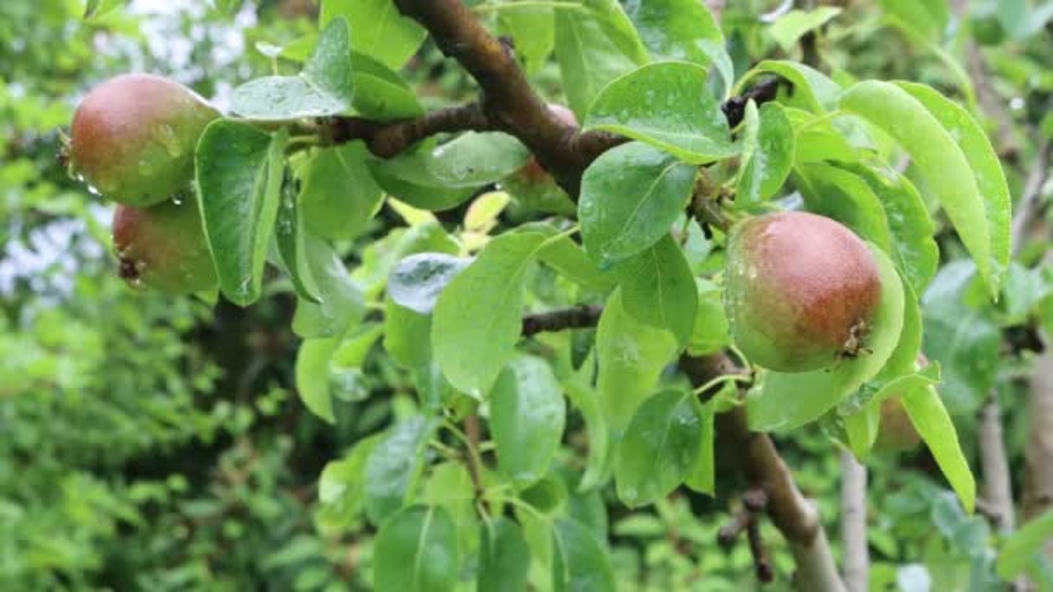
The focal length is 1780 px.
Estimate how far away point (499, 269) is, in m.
0.66
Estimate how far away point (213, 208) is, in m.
0.60
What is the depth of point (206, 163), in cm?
60.1
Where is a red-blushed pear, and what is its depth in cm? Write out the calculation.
Position in the image: (799, 291)
Edges: (755, 217), (840, 359)
Apparent size = √((840 - 755)² + (359 - 217)²) = 165 px
True size ≈ 5.3 cm
Depth = focal length × true size / apparent size = 1780 × 5.3 / 165 = 57.2 cm
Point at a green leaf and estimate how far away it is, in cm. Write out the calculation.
Position in the image: (936, 167)
Edges: (873, 82), (1003, 270)
Apparent size = √((1003 - 873)² + (270 - 82)²) = 229 px
True size ≈ 7.2 cm
Depth = focal length × true size / apparent size = 1780 × 7.2 / 229 = 56.0 cm
